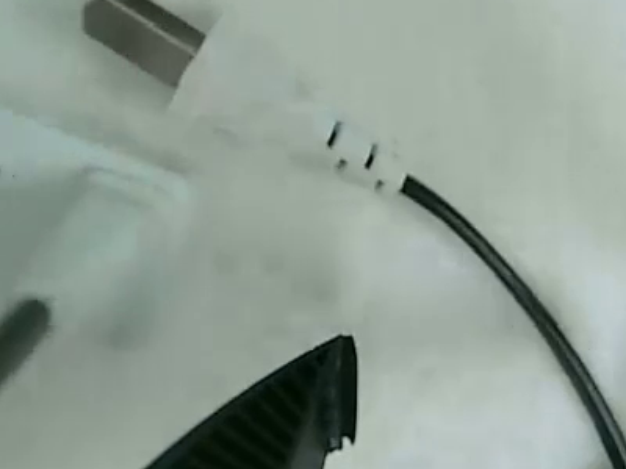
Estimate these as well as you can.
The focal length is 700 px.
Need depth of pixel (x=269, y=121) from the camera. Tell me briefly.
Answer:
Around 13.9 cm.
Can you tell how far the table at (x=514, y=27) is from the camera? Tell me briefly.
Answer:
13.2 cm, roughly.
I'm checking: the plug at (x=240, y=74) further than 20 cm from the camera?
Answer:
No
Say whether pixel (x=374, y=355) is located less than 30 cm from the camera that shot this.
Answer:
Yes
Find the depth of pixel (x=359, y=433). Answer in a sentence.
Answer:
That's 15.0 cm.
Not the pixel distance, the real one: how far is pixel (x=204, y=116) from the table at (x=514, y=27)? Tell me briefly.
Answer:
Roughly 6.1 cm in a straight line.
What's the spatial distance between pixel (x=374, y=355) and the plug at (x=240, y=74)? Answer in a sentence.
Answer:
I get 6.2 cm.
